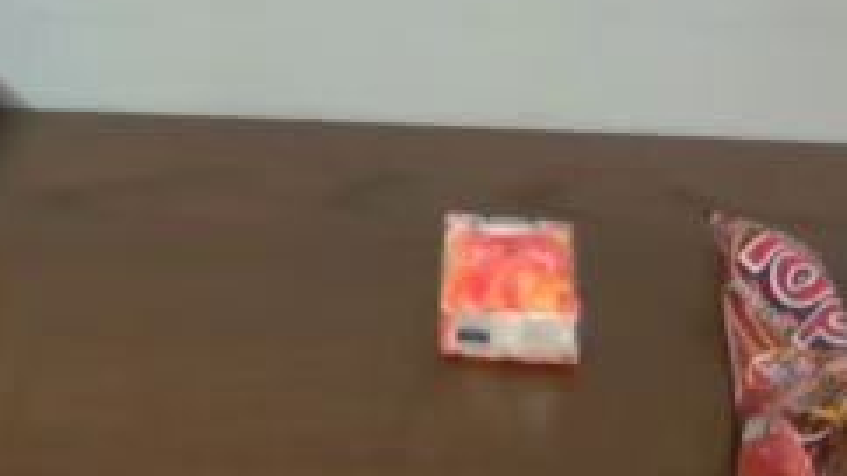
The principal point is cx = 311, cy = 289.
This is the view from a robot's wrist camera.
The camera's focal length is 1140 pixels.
Question: Determine the vector, in meters, from the camera's origin to the red sachet, with components along x right, y down, z forward.
Answer: [0.161, 0.037, 0.375]

